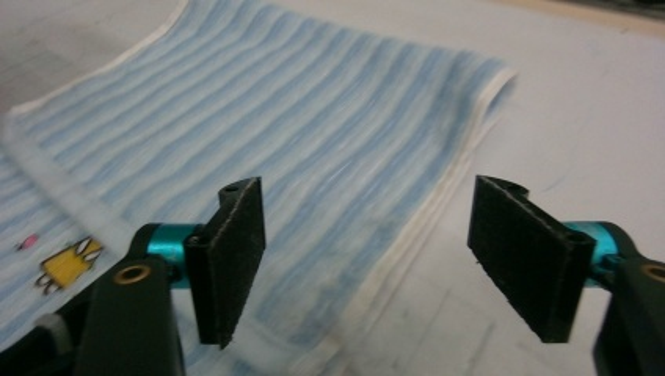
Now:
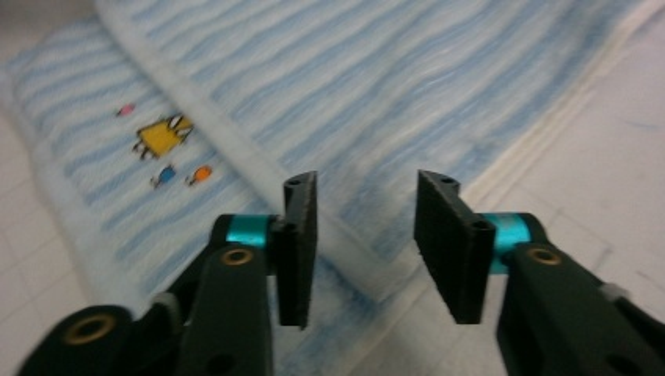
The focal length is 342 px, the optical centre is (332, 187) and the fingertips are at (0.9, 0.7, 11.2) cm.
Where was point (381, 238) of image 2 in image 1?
[297, 332]
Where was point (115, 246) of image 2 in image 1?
out of view
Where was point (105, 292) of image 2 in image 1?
out of view
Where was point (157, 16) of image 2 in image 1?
[66, 137]
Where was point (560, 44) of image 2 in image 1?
[442, 119]
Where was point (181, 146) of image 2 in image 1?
[89, 272]
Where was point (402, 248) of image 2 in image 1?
[321, 338]
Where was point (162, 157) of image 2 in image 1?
[68, 288]
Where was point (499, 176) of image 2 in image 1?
[401, 251]
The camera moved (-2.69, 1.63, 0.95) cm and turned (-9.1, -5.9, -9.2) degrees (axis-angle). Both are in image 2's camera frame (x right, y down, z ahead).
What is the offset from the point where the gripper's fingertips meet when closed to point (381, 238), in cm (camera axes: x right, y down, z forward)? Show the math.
Same point in image 1: (297, 332)
Lens distortion: small
Corrected for the turn = (297, 332) rotated by (9.1, 5.9, 9.2) degrees = (316, 267)
Disparity in x = 316 - 381 = -65 px
Pixels from centre = 316 - 332 = -16 px
Depth = (focal length · move right - pixels from centre · move ahead) / disparity = (342 · (-2.69) - (-16) · 0.95) / (-65) = (-919.98 - (-15.2)) / (-65) = -904.78 / (-65) = 13.9 cm
Right of the camera = (x - centre x) · depth / focal length = (381 - 332) · 13.9 / 342 = 2.0 cm
Down from the camera = (y - centre y) · depth / focal length = (238 - 187) · 13.9 / 342 = 2.1 cm
Offset = (right, down, depth) - fingertips = (2.0, 2.1, 13.9) - (0.9, 0.7, 11.2) = (1.1, 1.4, 2.7) cm
If I closed now, would that point be between the fingertips? no
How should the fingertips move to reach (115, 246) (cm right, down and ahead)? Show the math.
Same point in image 1: out of view, so can't triangulate
Estimated depth ≈ 13.5 cm
Right of the camera = (x - centre x) · depth / focal length = (115 - 332) · 13.5 / 342 = -8.6 cm
Down from the camera = (y - centre y) · depth / focal length = (246 - 187) · 13.5 / 342 = 2.3 cm
Offset = (right, down, depth) - fingertips = (-8.6, 2.3, 13.5) - (0.9, 0.7, 11.2) = (-9.5, 1.6, 2.3) cm
If I closed now, would that point be between the fingertips? no
